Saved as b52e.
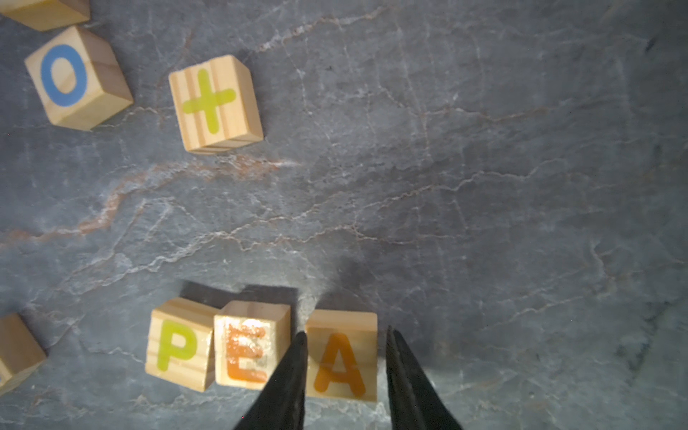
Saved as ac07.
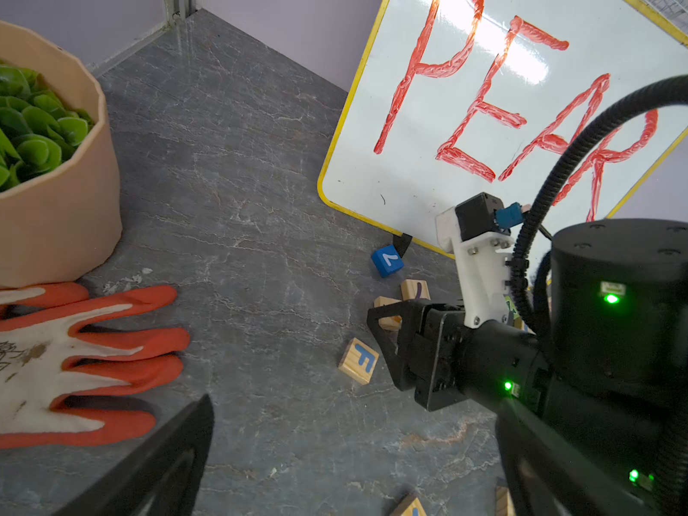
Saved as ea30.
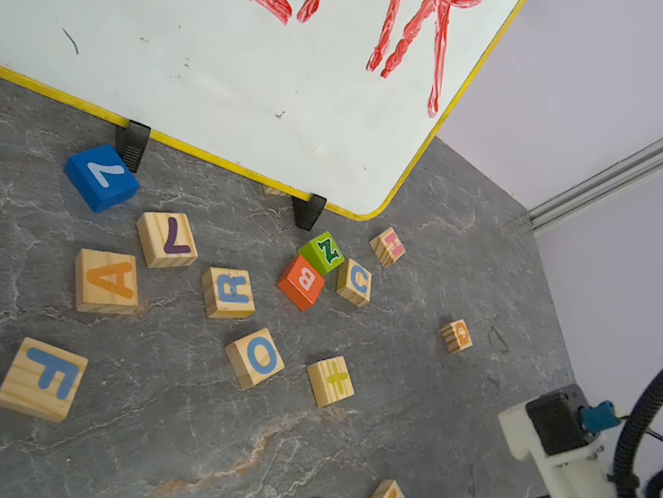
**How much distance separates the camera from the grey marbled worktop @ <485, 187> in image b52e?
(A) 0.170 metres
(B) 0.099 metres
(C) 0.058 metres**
(B) 0.099 metres

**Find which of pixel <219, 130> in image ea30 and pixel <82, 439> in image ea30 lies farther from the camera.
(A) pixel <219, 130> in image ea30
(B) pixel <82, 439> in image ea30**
(A) pixel <219, 130> in image ea30

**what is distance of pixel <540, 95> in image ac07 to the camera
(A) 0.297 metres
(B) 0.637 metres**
(A) 0.297 metres

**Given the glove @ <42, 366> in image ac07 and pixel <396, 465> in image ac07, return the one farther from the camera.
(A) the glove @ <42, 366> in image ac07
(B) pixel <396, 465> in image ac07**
(B) pixel <396, 465> in image ac07

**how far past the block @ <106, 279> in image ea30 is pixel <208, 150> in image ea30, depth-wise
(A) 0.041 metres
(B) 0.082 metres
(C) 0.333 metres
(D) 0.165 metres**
(B) 0.082 metres

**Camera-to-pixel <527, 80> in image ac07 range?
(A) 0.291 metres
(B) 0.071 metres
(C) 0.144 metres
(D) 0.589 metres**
(A) 0.291 metres

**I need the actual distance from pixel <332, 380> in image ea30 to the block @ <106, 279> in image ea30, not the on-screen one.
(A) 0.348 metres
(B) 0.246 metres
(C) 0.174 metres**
(C) 0.174 metres

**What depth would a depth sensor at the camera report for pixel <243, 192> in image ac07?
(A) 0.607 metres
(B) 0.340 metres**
(B) 0.340 metres

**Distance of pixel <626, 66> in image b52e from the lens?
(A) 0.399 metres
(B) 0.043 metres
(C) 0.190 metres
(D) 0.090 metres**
(D) 0.090 metres

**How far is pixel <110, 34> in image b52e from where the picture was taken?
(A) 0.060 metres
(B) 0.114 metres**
(B) 0.114 metres

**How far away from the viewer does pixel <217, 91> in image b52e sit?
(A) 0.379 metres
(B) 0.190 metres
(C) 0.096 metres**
(C) 0.096 metres

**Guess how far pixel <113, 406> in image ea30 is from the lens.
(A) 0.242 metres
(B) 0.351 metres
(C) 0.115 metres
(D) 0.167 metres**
(A) 0.242 metres

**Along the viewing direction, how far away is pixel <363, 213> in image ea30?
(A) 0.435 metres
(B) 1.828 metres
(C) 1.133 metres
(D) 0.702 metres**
(A) 0.435 metres

